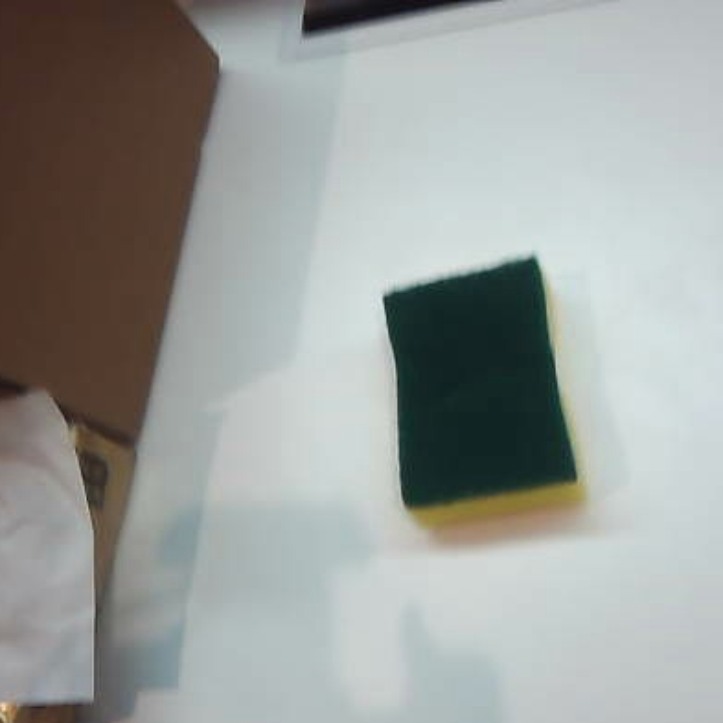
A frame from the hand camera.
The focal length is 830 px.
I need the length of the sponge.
roughly 4.0in
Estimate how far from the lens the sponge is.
roughly 13.1in
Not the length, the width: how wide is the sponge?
roughly 2.6in
